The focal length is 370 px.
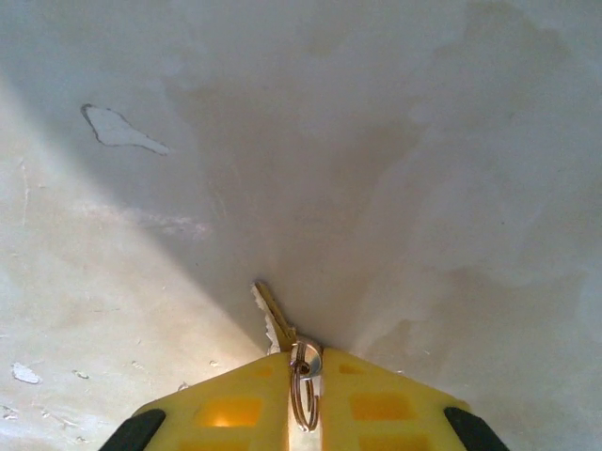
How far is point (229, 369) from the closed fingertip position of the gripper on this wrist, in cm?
2.0

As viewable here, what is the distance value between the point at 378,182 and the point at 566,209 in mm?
38

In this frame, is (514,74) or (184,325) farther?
(184,325)

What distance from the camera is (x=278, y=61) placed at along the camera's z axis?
6.3 centimetres

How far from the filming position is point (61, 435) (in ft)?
0.37

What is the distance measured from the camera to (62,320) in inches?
3.60

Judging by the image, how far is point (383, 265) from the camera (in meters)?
0.08

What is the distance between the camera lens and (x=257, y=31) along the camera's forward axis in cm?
6.1

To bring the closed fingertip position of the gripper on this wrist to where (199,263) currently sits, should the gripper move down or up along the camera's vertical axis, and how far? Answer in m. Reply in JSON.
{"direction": "up", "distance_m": 0.028}

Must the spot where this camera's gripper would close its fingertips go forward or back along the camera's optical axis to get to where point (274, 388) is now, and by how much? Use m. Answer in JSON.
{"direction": "back", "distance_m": 0.022}

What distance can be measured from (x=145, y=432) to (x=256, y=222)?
1.63 inches

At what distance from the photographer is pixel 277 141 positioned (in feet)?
0.23

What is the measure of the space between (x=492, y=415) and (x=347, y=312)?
0.05m

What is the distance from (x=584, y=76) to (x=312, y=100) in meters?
0.05

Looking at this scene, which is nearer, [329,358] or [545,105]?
[545,105]

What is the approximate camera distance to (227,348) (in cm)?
9.2

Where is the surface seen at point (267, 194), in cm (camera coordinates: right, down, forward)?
(-0.7, -0.7, 7.4)

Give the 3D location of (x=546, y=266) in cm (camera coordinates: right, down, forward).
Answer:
(5.2, 0.8, 7.8)

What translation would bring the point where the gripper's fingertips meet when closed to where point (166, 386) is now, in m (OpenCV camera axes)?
(-0.037, 0.007, 0.006)

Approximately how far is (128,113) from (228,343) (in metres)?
0.06

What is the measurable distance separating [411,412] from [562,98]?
0.199 ft

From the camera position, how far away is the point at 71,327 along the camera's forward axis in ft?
0.30

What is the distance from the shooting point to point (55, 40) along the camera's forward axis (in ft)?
0.21

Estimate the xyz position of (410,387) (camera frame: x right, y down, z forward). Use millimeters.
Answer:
(21, 31, 71)
